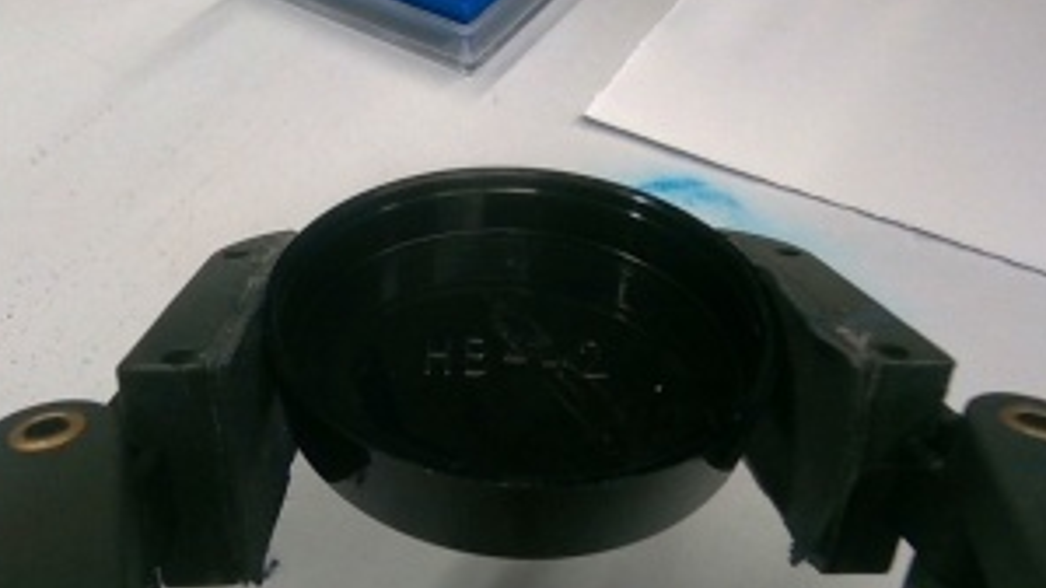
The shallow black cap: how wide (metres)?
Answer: 0.055
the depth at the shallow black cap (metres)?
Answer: 0.104
